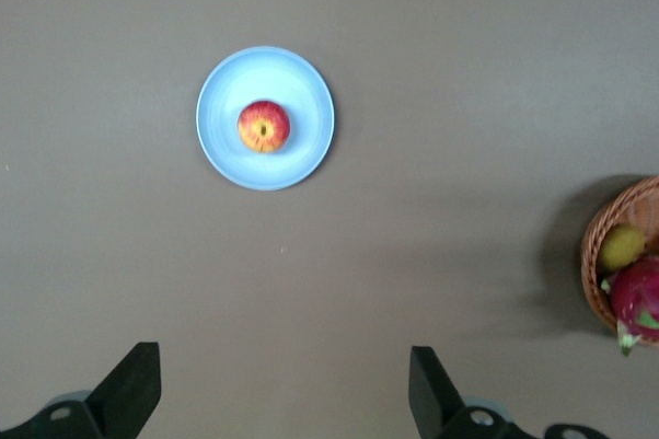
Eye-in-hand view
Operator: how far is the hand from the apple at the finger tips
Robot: 44.3 cm
